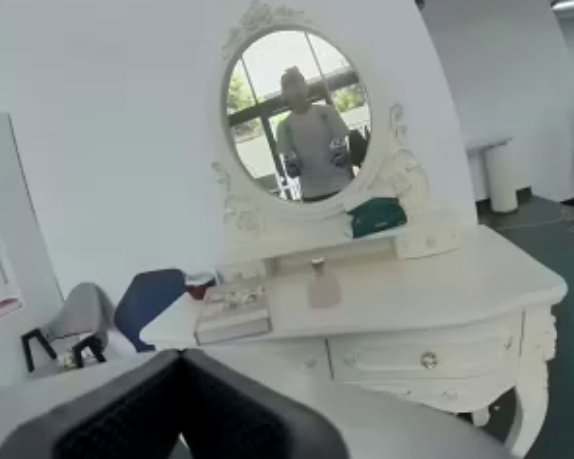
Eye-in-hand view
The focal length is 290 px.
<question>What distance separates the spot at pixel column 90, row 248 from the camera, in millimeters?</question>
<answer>1237mm</answer>
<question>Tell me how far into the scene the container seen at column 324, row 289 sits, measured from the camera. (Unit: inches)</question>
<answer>27.6in</answer>
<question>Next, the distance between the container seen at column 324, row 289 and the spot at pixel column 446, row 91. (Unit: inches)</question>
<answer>26.0in</answer>
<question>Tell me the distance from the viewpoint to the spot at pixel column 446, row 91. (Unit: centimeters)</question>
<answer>80.9cm</answer>
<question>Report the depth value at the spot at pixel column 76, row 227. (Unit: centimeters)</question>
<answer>122.2cm</answer>
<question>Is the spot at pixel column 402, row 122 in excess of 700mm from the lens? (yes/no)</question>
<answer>yes</answer>
